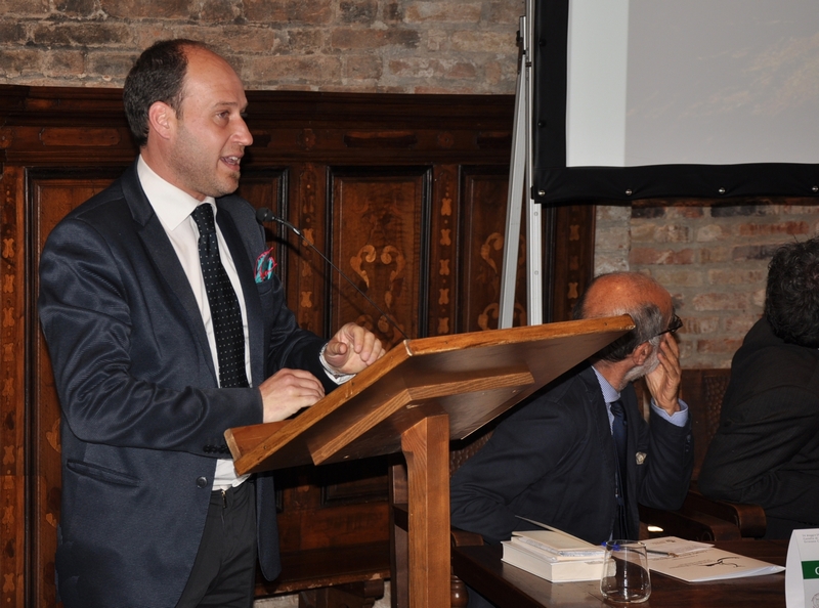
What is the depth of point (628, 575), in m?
2.503
